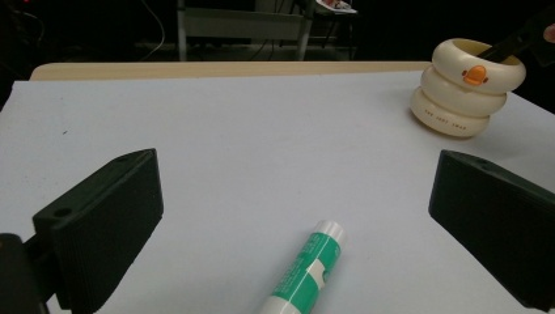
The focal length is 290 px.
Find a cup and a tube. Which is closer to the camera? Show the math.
Cup: at (466, 88), depth ≈ 34.0 cm
Tube: at (303, 275), depth ≈ 17.6 cm
Comparison: 17.6 < 34.0
Closer to the camera: tube
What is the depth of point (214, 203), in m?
0.24
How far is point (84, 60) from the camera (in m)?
1.54
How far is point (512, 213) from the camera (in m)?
0.07
